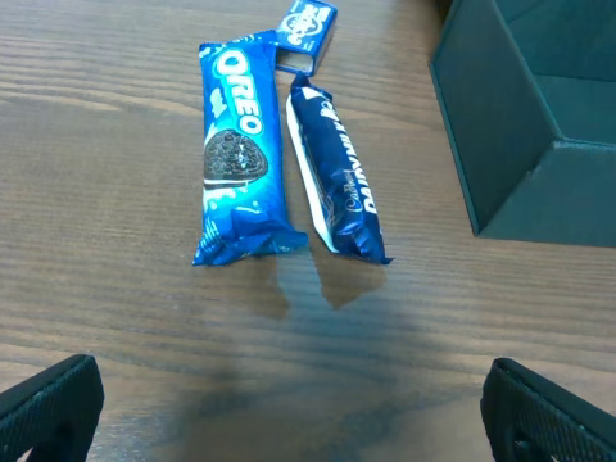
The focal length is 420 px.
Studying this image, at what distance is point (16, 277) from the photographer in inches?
8.16

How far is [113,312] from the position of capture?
204mm

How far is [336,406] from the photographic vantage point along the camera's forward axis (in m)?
0.193

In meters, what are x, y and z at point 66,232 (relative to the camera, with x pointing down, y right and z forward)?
(0.001, -0.135, 0.225)

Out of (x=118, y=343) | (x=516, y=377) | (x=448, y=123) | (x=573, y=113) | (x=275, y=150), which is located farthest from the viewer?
(x=573, y=113)

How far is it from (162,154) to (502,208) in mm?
208

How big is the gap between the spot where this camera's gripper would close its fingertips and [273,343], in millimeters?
113

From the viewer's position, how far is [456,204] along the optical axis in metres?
0.272

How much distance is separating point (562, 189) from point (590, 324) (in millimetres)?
78

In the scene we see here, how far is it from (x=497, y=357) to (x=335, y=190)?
121 millimetres

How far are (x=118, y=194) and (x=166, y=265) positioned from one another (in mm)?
59

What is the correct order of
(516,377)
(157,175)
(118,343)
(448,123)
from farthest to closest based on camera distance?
(448,123) → (157,175) → (118,343) → (516,377)

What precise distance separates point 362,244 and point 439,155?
0.387 feet

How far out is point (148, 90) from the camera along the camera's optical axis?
29.9 cm

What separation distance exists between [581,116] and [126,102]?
351 mm

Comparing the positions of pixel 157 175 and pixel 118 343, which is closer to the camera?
pixel 118 343

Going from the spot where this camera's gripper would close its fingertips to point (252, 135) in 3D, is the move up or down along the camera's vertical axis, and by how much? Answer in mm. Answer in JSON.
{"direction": "up", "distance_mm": 86}

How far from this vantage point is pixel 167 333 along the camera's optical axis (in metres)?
0.202

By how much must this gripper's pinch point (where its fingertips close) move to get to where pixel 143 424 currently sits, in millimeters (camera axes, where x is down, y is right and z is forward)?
(51, -67, 83)

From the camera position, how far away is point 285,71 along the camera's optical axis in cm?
32.7

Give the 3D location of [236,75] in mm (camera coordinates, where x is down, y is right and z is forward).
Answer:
(-98, -45, 259)

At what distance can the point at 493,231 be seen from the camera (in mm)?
252

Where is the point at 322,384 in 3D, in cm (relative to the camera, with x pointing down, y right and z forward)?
(7.3, 0.7, 19.7)

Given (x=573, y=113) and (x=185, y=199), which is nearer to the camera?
(x=185, y=199)

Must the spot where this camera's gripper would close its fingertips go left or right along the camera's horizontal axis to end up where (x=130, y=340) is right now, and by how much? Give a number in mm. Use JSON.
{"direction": "left", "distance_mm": 81}

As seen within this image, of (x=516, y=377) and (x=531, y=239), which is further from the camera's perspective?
(x=531, y=239)

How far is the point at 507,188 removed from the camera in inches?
9.11
